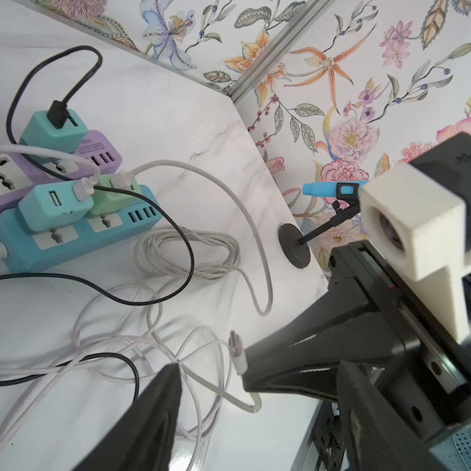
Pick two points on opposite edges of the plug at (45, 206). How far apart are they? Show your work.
Actual size ≈ 5.5 cm
Opposite edges: (20, 213), (89, 196)
Size in the image = √((89 - 20)² + (213 - 196)²) = 71 px
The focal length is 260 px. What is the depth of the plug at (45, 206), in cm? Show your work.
Distance = focal length × actual size / size in the image = 260 × 5.5 / 71 = 20.1 cm
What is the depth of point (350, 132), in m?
0.71
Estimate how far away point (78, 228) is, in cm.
25.9
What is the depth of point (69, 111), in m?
0.26
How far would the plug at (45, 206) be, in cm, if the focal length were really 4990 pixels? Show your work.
Distance = focal length × actual size / size in the image = 4990 × 5.5 / 71 = 386.5 cm
